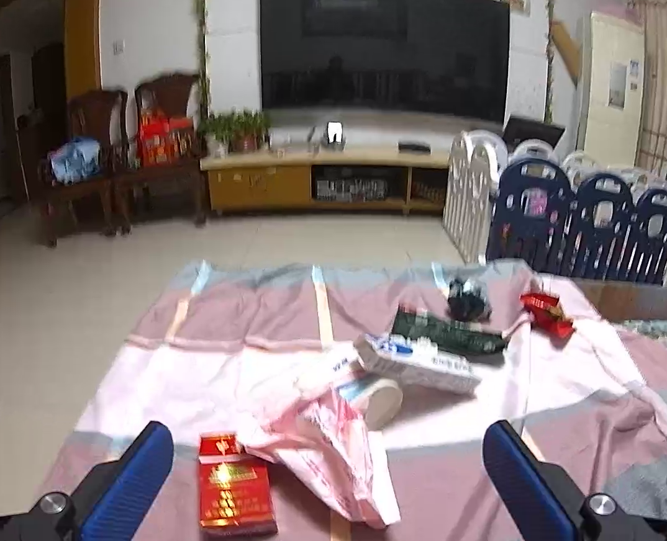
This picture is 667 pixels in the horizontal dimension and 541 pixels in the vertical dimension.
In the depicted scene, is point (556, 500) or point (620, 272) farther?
point (620, 272)

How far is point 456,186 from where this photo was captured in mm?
1949

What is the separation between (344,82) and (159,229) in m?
1.53

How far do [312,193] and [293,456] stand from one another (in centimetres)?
207.9

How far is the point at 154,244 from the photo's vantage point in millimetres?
2065

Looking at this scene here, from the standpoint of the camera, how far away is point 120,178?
2.06 m

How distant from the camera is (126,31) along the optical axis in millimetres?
2119

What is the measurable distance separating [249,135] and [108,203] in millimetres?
994

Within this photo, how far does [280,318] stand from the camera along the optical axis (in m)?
0.50

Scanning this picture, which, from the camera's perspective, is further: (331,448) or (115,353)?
(115,353)

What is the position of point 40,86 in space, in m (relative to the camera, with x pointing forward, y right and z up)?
(3.043, -3.299, 2.266)

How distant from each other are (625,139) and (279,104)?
7.951ft

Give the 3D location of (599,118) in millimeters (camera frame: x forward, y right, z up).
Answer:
(2017, 1818, 1113)

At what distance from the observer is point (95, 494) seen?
0.06m

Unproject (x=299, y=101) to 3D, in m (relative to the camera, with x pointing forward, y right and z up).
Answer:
(2.382, -0.219, 1.140)

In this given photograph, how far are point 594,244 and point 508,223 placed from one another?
473 mm

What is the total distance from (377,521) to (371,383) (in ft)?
0.42

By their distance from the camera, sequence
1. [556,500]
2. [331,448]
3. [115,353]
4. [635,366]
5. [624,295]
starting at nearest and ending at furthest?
[556,500], [331,448], [635,366], [624,295], [115,353]

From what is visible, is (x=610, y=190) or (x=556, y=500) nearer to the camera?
(x=556, y=500)

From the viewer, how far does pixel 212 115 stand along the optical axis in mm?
2363

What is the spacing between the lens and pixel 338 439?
0.861ft

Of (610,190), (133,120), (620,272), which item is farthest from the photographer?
(133,120)

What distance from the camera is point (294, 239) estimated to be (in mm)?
2040
